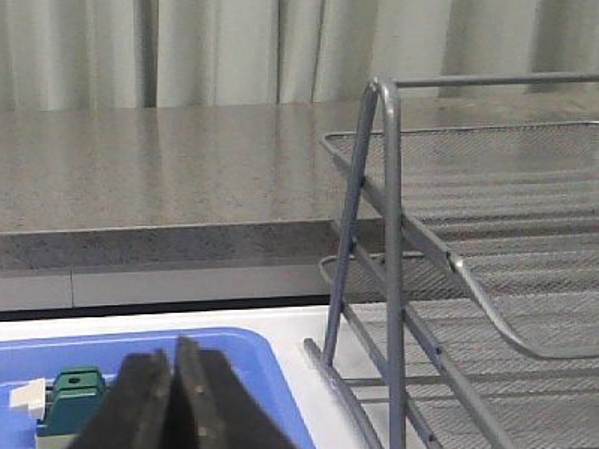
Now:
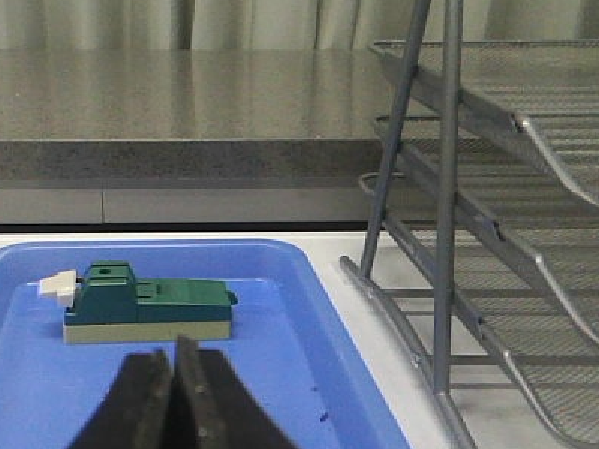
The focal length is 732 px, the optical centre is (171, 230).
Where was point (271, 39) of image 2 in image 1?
[235, 90]
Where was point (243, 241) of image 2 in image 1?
[209, 330]
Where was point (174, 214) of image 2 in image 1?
[143, 296]
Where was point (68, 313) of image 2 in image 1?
[39, 425]
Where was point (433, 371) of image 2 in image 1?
out of view
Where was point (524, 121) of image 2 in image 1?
[458, 262]
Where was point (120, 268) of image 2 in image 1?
[89, 375]
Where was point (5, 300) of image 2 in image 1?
out of view
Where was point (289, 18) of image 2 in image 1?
[251, 74]
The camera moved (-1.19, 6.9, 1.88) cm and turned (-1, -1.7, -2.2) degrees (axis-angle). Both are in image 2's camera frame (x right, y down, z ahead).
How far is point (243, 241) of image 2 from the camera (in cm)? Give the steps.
Same point in image 1: (209, 330)
Lens distortion: small
With the camera's turn undone = (209, 330) rotated by (1, 1.7, 2.2) degrees = (227, 319)
Disparity in y = 319 - 241 = 78 px
Pixels from centre = 319 - 230 = 89 px
Depth = (focal length * move down - pixels from centre * move ahead) / disparity = (732 * 6.9 - 89 * 1.88) / 78 = (5050.8 - 167.32) / 78 = 4883.48 / 78 = 62.6 cm
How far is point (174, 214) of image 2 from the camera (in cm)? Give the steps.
Same point in image 1: (143, 296)
Lens distortion: small
With the camera's turn undone = (143, 296) rotated by (1, 1.7, 2.2) degrees = (162, 282)
Disparity in y = 282 - 214 = 68 px
Pixels from centre = 282 - 230 = 52 px
Depth = (focal length * move down - pixels from centre * move ahead) / disparity = (732 * 6.9 - 52 * 1.88) / 68 = (5050.8 - 97.76) / 68 = 4953.04 / 68 = 72.8 cm
